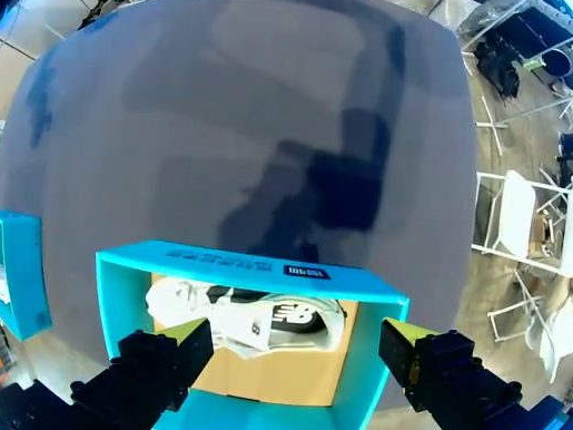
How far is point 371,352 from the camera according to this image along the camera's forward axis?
268 mm

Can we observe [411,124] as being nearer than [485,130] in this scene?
Yes

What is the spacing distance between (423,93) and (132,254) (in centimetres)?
55.4

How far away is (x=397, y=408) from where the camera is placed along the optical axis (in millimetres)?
357

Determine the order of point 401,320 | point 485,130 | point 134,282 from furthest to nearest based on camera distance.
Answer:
point 485,130, point 134,282, point 401,320

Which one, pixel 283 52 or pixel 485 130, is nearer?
pixel 283 52

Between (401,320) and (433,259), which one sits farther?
(433,259)

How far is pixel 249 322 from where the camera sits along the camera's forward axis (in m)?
0.25

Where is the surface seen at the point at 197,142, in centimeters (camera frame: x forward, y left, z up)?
(35.9, 14.8, 12.2)

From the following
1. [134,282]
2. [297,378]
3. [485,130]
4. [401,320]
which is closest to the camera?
[401,320]

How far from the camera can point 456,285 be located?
14.29 inches

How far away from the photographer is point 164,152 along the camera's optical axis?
1.174ft

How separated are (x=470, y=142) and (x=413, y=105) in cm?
15.3

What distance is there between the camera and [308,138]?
0.36 m

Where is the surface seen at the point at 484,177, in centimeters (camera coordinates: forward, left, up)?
(113.8, -130.1, 28.0)

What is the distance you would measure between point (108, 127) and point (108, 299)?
1.126 feet

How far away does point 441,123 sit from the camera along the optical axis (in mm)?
365

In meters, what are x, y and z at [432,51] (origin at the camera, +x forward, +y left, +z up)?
(0.366, -0.325, 0.387)

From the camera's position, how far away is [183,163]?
35.8 cm

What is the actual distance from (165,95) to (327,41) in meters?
0.32

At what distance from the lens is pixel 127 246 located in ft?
0.89

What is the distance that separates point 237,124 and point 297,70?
0.476ft

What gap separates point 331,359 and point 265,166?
34.5cm
